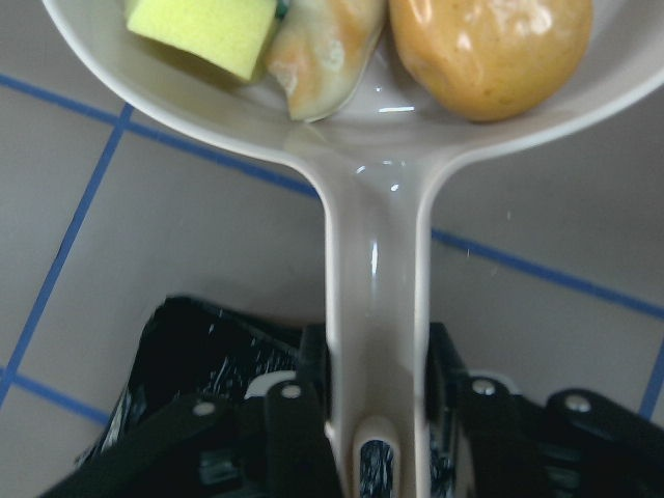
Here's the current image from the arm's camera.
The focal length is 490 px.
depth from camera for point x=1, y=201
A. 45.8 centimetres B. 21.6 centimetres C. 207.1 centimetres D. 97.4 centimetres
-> A
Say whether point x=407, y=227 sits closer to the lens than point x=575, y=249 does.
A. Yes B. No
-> A
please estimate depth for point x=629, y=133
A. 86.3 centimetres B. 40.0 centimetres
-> B
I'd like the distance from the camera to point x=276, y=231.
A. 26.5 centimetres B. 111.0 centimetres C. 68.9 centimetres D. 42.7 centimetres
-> D
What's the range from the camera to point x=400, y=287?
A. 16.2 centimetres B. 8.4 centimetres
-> A
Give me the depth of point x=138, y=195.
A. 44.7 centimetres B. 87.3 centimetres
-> A
